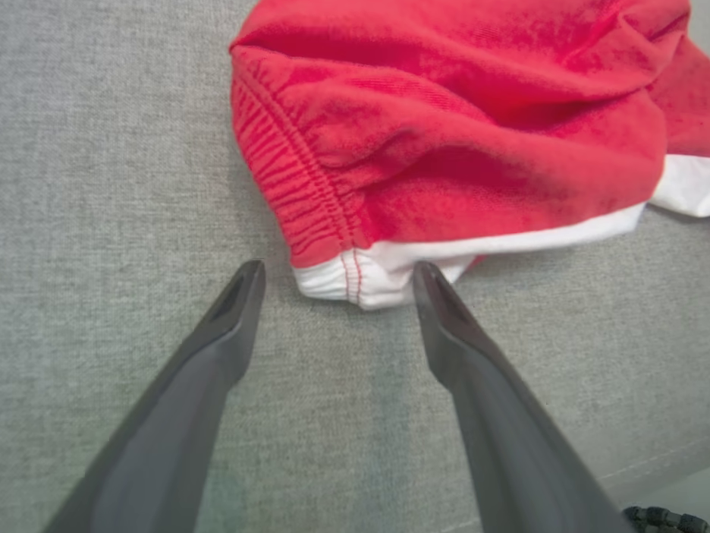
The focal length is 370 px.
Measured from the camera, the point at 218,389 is seven centimetres away.
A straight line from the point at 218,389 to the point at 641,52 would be eighteen centimetres long.
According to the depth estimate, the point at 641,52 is thirteen centimetres from the camera.
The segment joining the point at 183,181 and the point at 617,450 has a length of eighteen centimetres.
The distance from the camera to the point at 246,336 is eight centimetres.
